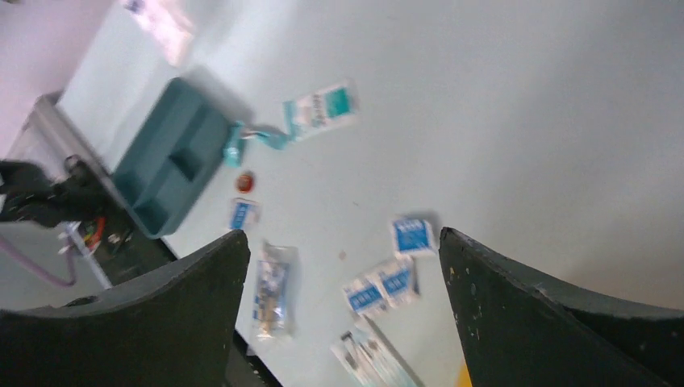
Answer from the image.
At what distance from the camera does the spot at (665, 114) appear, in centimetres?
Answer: Estimated at 32.0 cm.
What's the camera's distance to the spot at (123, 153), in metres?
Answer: It's roughly 0.602 m from the lens.
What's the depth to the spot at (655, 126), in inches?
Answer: Estimated at 12.7 in.
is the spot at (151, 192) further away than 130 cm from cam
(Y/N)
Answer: N
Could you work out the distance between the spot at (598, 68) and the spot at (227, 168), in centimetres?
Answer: My estimate is 46.7 cm.
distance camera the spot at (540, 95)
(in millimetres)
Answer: Around 361 mm.
